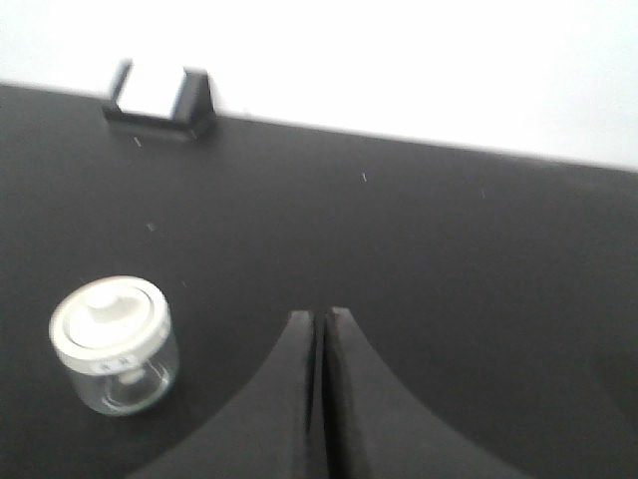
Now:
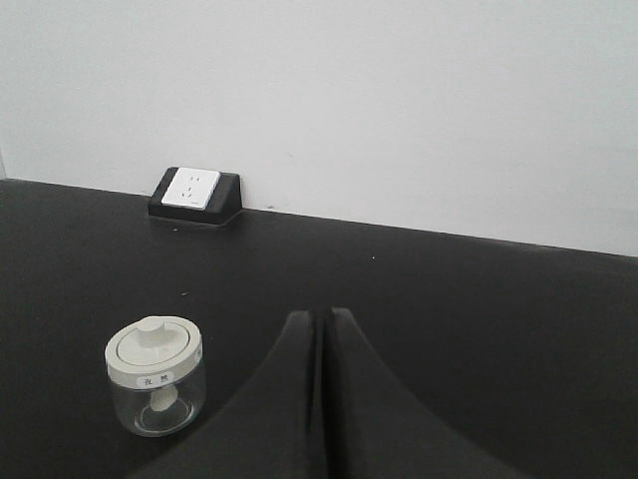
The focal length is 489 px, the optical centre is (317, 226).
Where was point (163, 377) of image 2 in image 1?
[124, 362]
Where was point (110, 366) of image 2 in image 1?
[58, 350]
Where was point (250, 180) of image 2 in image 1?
[219, 77]
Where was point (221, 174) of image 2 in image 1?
[186, 71]
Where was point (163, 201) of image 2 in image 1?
[123, 107]
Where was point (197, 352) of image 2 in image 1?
[162, 326]
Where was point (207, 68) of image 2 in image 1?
out of view
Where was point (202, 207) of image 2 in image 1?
[168, 115]
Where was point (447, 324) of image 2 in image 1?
[447, 260]
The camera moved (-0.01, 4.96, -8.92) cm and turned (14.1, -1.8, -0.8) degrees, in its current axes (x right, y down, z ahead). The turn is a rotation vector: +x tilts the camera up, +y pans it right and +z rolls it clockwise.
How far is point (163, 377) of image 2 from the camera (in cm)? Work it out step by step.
Same point in image 1: (124, 362)
Lens distortion: small
Corrected for the turn = (124, 362) rotated by (-14.1, 1.8, 0.8) degrees = (119, 498)
Disparity in y = 498 - 377 = 121 px
Pixels from centre = 498 - 226 = 272 px
Depth = (focal length * move down - pixels from centre * move ahead) / disparity = (489 * 4.96 - 272 * (-8.92)) / 121 = (2425.44 - (-2426.24)) / 121 = 4851.68 / 121 = 40.1 cm
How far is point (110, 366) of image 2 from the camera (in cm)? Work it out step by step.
Same point in image 1: (58, 350)
Lens distortion: small
Corrected for the turn = (58, 350) rotated by (-14.1, 1.8, 0.8) degrees = (50, 482)
Disparity in y = 482 - 366 = 116 px
Pixels from centre = 482 - 226 = 256 px
Depth = (focal length * move down - pixels from centre * move ahead) / disparity = (489 * 4.96 - 256 * (-8.92)) / 116 = (2425.44 - (-2283.52)) / 116 = 4708.96 / 116 = 40.6 cm
